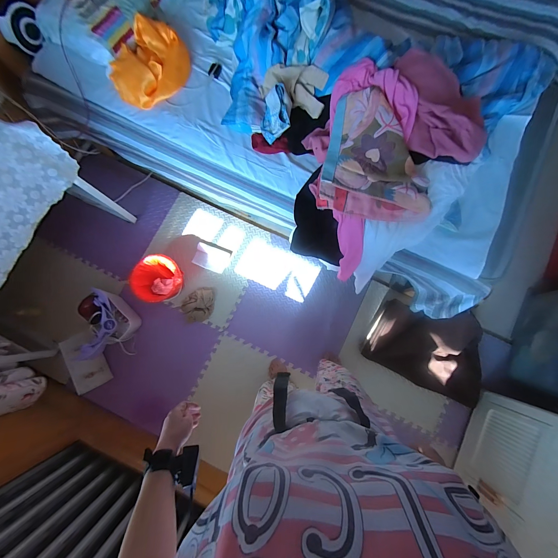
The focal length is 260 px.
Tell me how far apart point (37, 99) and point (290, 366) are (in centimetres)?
150.6

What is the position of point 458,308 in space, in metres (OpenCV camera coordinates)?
(0.709, 0.114, 1.020)

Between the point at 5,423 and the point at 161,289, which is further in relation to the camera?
the point at 161,289

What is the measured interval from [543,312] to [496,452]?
589mm

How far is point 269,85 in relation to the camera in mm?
920

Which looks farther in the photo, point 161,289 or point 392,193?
point 161,289

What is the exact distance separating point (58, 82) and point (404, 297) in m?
1.639

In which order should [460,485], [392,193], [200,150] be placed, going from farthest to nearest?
[200,150] > [392,193] > [460,485]

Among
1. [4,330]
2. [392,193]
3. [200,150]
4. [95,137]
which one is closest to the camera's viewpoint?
[392,193]

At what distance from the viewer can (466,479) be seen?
1000 mm

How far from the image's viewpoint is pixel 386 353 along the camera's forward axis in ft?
4.020

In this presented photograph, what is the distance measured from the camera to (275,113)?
870mm

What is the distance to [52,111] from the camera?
1.024m

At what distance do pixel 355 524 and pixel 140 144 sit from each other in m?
1.265

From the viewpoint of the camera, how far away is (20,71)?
90.3 centimetres

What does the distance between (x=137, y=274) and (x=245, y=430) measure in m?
0.899

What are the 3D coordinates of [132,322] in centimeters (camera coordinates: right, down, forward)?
(-70.1, 20.9, 124.1)

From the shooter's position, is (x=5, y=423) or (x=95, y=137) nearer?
(x=5, y=423)

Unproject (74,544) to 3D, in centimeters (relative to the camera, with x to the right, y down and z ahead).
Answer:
(-56.4, 73.3, 71.3)

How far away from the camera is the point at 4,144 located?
0.693 m

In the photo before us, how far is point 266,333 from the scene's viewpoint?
4.305ft

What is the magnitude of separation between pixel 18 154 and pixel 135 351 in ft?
2.948

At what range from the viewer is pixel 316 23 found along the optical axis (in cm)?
80.6
